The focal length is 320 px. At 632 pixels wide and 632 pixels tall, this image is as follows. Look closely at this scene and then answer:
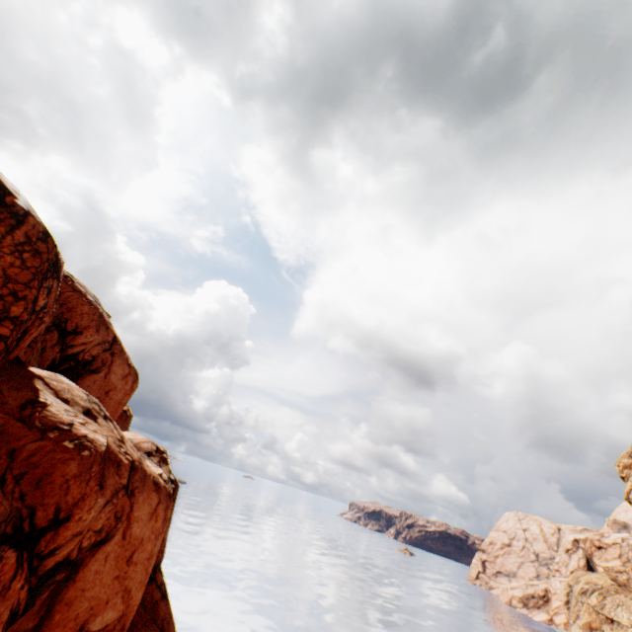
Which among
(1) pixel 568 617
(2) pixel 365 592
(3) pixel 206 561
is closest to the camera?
(3) pixel 206 561

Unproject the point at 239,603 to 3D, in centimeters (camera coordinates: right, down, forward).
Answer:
(-1027, 3863, 4241)

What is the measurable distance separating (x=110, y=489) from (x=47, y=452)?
387 centimetres

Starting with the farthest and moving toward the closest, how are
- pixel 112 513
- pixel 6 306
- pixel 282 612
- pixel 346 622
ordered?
pixel 346 622 > pixel 282 612 > pixel 112 513 > pixel 6 306

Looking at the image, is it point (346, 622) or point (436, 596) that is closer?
point (346, 622)

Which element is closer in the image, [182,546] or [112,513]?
[112,513]

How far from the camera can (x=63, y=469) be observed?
37.0ft

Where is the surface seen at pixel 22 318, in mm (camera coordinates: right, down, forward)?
(-11476, 96, 12344)

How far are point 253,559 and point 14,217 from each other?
74.0 metres

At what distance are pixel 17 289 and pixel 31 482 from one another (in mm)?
6958

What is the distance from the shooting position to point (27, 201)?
13.9 metres

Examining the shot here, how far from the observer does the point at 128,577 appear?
17000 millimetres

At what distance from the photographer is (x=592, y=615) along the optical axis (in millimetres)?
72000

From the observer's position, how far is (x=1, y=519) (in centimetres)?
949

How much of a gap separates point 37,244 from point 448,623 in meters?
86.2

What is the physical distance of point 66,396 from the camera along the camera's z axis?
50.4ft

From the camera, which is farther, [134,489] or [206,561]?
[206,561]

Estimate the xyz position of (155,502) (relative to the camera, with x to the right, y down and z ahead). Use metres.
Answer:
(-9.93, 11.51, 19.55)

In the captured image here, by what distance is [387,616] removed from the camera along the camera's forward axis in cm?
5434

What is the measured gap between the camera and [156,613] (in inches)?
939

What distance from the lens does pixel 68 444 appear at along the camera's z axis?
469 inches

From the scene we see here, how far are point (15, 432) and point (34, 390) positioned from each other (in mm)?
2615

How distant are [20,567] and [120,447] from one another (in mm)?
6756
